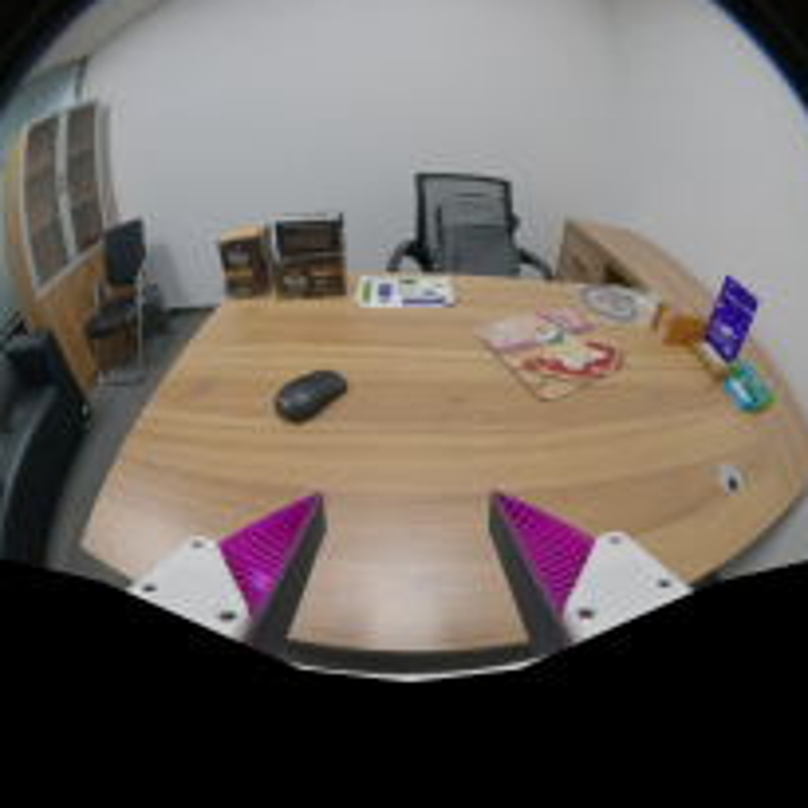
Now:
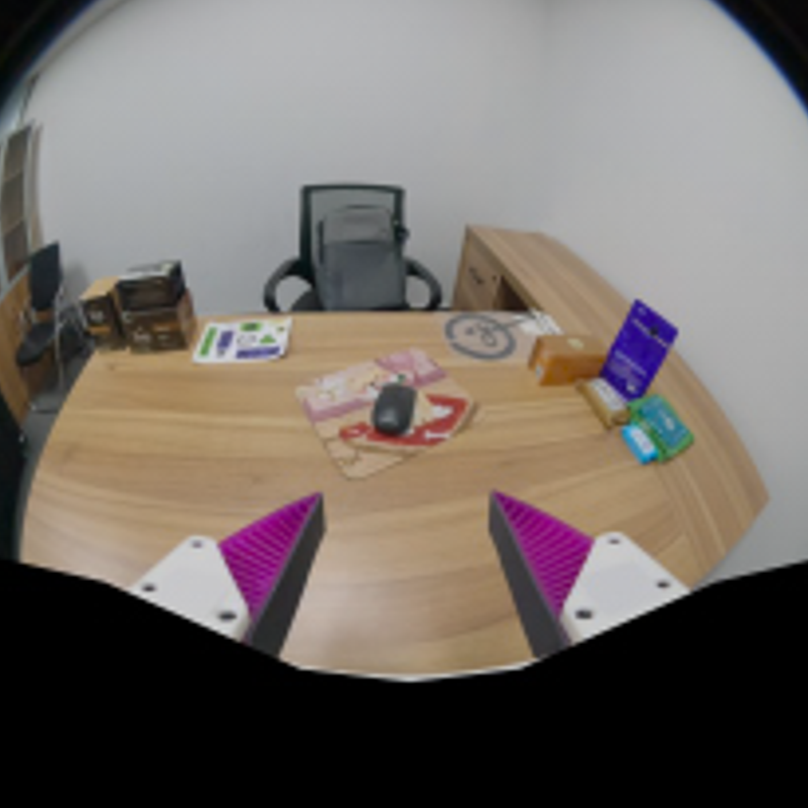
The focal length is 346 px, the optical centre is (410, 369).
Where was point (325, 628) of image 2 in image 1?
hidden
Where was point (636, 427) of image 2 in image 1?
[735, 381]
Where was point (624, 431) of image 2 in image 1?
[727, 383]
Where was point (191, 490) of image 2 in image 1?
[386, 411]
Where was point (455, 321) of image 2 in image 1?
[587, 290]
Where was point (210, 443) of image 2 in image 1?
[399, 370]
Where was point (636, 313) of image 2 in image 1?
[728, 287]
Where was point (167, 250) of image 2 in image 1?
hidden
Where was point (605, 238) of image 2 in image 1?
[686, 233]
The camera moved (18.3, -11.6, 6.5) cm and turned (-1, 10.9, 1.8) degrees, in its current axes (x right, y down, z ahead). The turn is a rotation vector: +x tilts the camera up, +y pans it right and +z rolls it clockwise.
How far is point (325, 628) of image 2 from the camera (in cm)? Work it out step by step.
Match in image 1: hidden, so can't triangulate
Depth by eye ≈ 28.5 cm
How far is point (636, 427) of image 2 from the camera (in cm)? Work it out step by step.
Match in image 1: (735, 381)
Lens distortion: too large to triangulate
Depth by eye ≈ 55.5 cm
